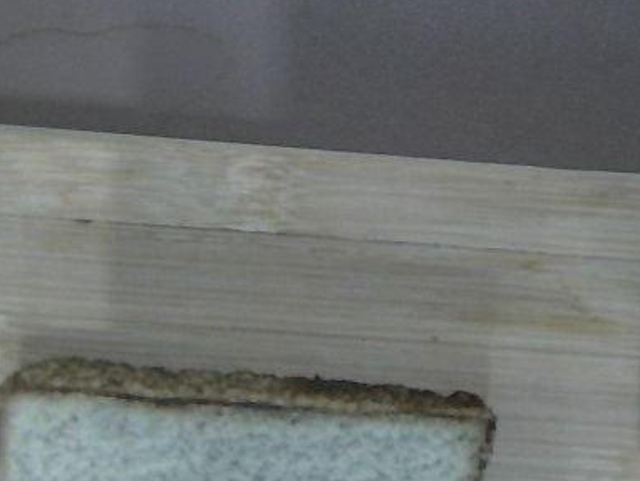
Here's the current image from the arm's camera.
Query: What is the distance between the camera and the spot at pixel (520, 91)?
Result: roughly 18.4 cm
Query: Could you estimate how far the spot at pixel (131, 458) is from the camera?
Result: roughly 18.0 cm
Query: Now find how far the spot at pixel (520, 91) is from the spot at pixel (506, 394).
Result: roughly 7.3 cm
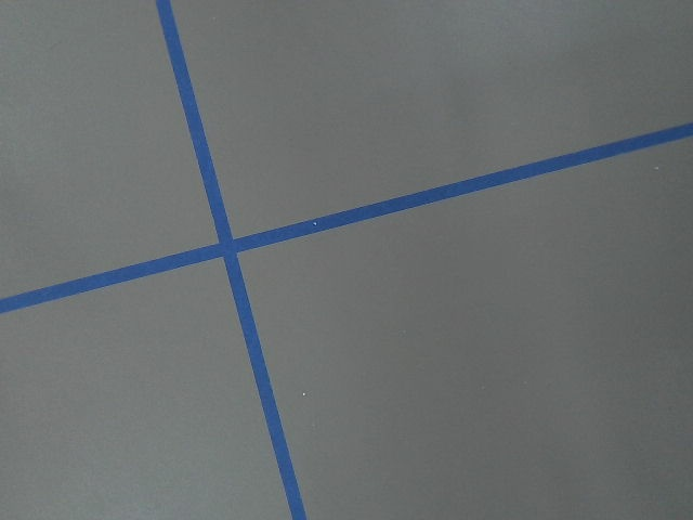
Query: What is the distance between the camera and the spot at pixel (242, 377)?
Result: roughly 36.4 cm
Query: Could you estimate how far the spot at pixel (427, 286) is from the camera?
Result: roughly 37.1 cm
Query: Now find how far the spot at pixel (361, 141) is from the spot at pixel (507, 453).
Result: roughly 25.7 cm
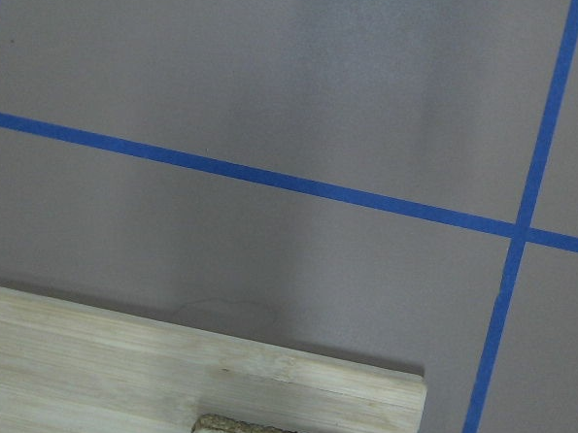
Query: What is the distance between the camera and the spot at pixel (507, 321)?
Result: roughly 31.6 cm
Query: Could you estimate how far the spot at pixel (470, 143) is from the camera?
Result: roughly 31.1 cm
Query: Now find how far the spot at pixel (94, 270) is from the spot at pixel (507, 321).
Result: roughly 30.1 cm
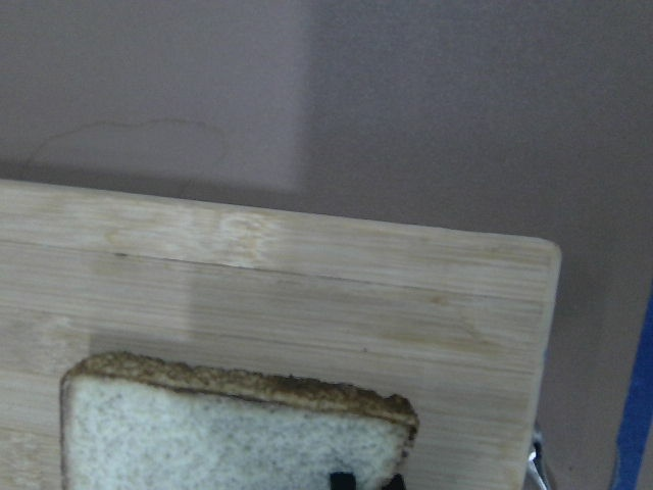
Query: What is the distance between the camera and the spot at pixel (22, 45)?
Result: roughly 16.7 cm
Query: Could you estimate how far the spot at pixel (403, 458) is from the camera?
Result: roughly 15.5 cm
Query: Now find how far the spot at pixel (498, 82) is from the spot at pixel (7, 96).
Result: roughly 17.2 cm
